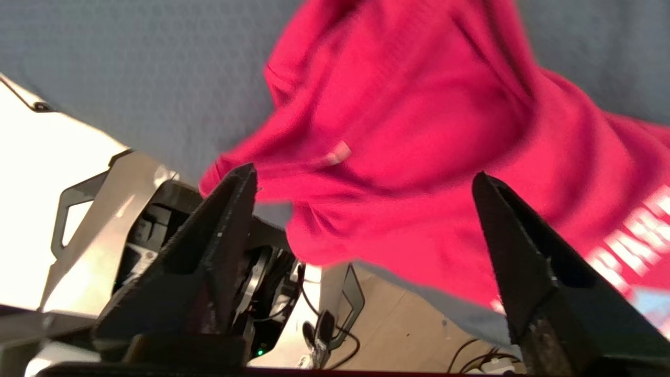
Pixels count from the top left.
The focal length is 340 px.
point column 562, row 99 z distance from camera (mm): 161
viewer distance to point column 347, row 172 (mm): 190
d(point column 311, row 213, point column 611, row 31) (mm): 183
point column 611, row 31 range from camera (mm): 167
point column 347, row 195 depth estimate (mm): 190
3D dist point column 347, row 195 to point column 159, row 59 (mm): 122
